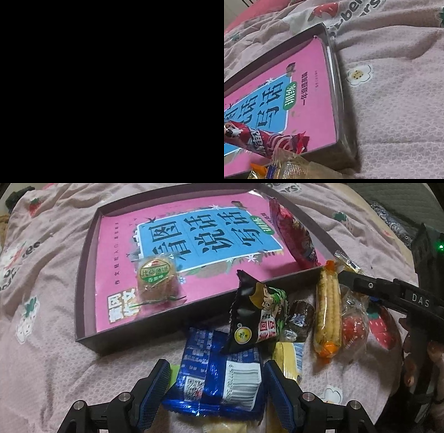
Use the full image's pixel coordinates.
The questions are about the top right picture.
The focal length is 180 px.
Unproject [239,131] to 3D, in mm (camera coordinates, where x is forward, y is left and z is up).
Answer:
(132, 80, -32)

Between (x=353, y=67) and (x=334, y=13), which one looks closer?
(x=353, y=67)

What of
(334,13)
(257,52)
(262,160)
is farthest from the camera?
(257,52)

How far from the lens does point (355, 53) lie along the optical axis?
8.83 inches

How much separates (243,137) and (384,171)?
0.12 meters

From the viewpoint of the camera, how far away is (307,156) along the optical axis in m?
0.11

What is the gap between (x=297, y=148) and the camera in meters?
0.15

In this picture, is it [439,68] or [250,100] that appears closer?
[439,68]

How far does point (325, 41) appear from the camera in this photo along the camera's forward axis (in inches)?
10.44

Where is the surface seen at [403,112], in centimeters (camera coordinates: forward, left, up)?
(12.8, -5.3, -1.5)

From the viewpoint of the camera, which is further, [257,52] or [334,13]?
[257,52]

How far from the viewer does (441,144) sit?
0.299 feet

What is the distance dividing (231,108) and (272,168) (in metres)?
0.25

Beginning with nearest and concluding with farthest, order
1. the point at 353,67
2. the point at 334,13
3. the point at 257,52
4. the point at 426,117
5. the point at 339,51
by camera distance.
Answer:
the point at 426,117 < the point at 353,67 < the point at 339,51 < the point at 334,13 < the point at 257,52

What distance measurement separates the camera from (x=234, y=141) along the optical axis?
0.13 meters

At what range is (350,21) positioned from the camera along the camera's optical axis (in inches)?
10.31

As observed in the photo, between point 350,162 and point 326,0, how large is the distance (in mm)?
383

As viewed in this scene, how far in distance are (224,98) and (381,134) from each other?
1.116 feet

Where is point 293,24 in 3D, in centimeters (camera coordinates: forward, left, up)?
(37.1, 8.2, 14.7)

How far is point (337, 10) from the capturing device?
30.6 cm

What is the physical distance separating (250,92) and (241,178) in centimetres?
19.1

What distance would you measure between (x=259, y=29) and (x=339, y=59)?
446 mm

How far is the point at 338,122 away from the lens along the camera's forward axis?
0.394 feet
